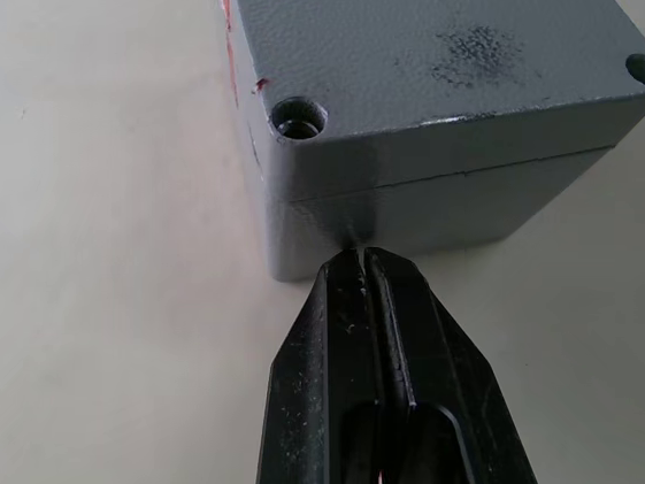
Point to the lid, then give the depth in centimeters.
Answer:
(444, 46), 7.0 centimeters

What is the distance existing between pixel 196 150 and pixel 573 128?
0.10 metres

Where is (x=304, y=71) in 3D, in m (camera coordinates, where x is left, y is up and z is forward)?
(0.003, 0.025, 0.065)

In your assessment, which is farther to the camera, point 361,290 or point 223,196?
point 223,196

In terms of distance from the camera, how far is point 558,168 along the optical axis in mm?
85

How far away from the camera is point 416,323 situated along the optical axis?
6.9 centimetres

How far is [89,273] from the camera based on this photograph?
0.11m

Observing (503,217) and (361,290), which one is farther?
(503,217)

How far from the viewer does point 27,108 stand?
130 mm

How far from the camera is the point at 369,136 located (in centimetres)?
6.3

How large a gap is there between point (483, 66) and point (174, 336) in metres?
0.09

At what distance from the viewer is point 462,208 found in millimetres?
91

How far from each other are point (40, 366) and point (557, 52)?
12.1cm

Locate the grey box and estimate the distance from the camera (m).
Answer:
[432,213], 0.091 m

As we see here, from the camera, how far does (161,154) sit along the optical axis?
127 millimetres

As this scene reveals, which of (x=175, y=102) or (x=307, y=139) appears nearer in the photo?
(x=307, y=139)

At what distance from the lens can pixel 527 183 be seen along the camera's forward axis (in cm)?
8.7

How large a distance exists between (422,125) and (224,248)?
68mm

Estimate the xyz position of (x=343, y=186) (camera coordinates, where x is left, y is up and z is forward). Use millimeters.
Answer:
(-3, 9, 75)
